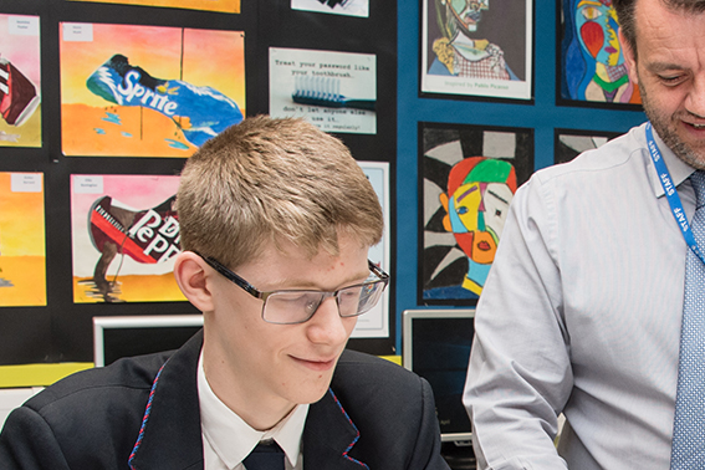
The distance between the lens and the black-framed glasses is 5 ft.
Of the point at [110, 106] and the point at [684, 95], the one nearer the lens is the point at [684, 95].
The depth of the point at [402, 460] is 5 ft.
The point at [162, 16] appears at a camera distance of 10 ft.
